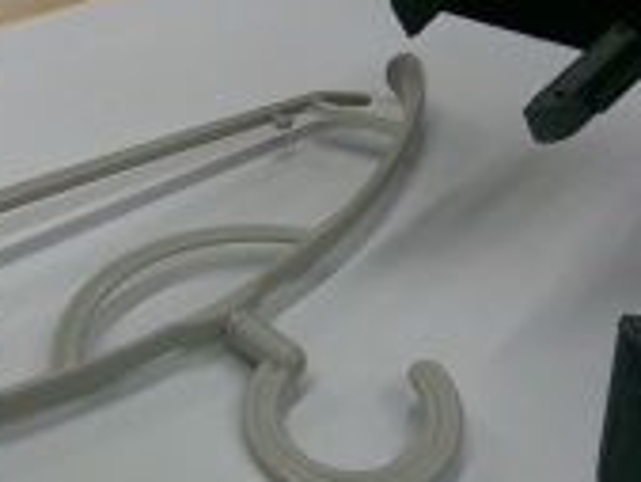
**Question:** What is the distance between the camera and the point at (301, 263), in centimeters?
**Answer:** 30.9

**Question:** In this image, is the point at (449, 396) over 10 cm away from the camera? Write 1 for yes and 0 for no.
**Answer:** 1

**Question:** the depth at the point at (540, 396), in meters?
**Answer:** 0.276

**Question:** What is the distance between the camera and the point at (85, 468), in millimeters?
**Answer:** 225

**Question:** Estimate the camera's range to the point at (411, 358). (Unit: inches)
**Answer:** 11.2

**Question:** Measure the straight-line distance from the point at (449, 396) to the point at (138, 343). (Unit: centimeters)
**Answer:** 9.7

